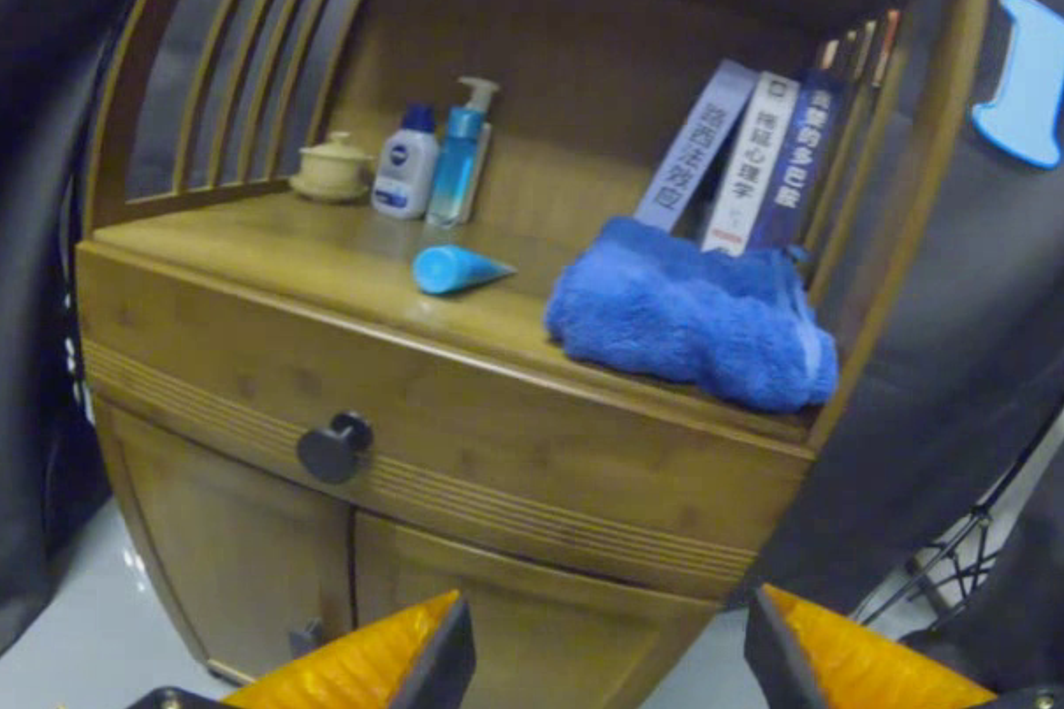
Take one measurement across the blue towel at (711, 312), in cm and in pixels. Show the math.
Actual size ≈ 16.4 cm
Edge pixels: (563, 272), (835, 347)
Apparent size = √((835 - 563)² + (347 - 272)²) = 282 px
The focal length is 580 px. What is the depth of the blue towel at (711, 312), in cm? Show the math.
Depth = focal length · actual size / apparent size = 580 · 16.4 / 282 = 33.7 cm
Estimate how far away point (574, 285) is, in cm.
31.9
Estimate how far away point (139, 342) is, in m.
0.307
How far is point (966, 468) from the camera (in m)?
0.874
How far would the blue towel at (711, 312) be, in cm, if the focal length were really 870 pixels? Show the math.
Depth = focal length · actual size / apparent size = 870 · 16.4 / 282 = 50.6 cm
